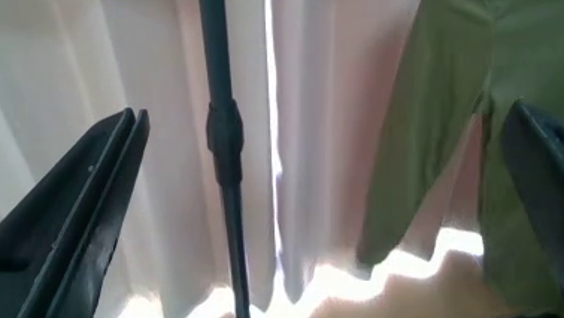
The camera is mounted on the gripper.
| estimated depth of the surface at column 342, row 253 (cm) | 108.6 |
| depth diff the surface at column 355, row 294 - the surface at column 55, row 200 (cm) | 102.8 |
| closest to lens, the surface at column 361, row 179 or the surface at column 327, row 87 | surface at column 327, row 87 |
